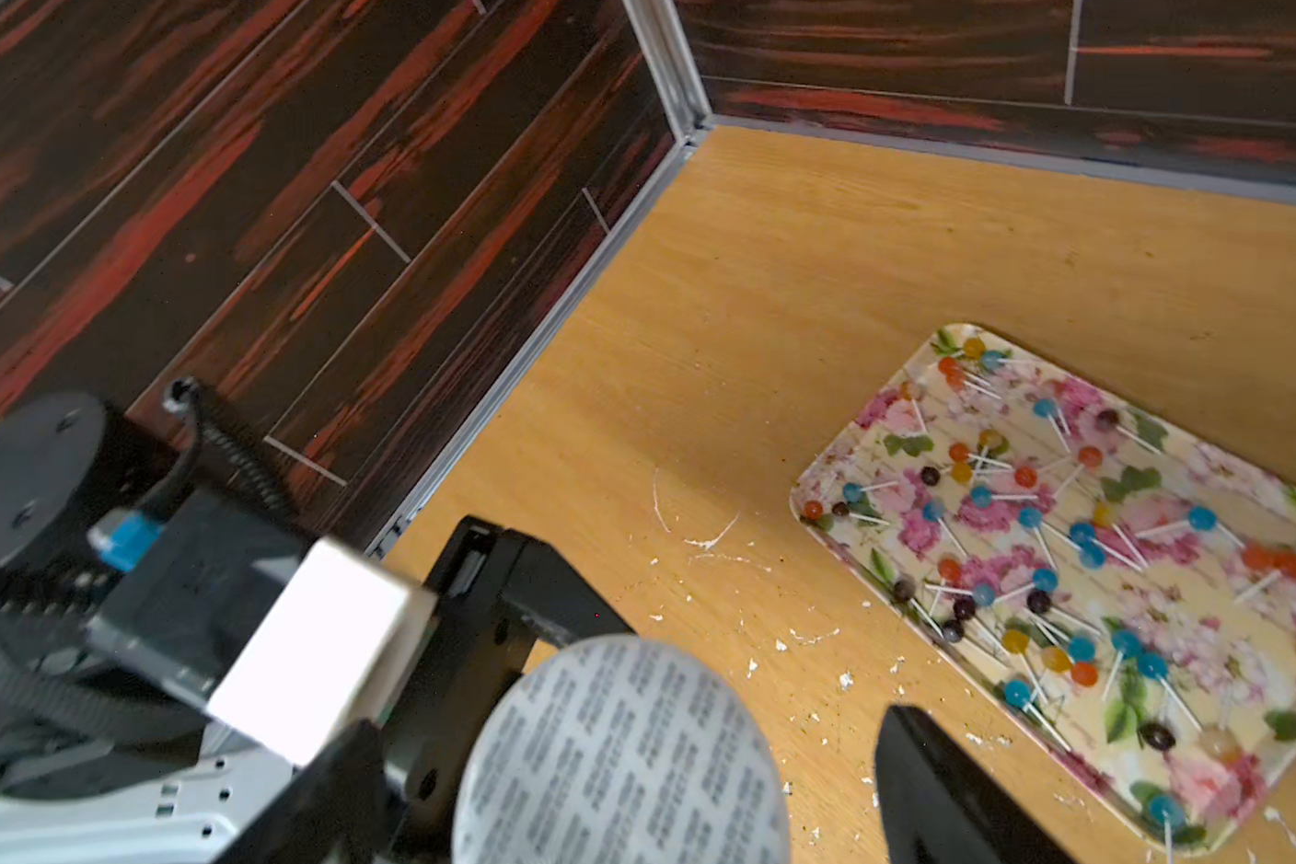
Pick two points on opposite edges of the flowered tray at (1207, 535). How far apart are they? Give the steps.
True size ≈ 21.2 cm
Opposite edges: (992, 691), (1218, 447)
Size in pixels = √((1218 − 992)² + (691 − 447)²) = 333 px
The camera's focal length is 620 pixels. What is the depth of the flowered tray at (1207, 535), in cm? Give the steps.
Distance from the camera = focal length × true size / size in pixels = 620 × 21.2 / 333 = 39.5 cm
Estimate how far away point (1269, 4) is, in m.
0.410
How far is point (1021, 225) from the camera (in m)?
0.558
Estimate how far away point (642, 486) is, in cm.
59.3
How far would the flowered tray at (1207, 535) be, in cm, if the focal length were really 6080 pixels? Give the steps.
Distance from the camera = focal length × true size / size in pixels = 6080 × 21.2 / 333 = 387.1 cm
